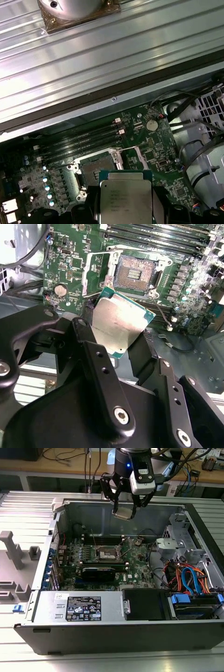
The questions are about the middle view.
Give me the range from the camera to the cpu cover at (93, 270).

approximately 29.2 centimeters

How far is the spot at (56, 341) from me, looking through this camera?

approximately 11.3 centimeters

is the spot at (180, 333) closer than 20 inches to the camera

yes

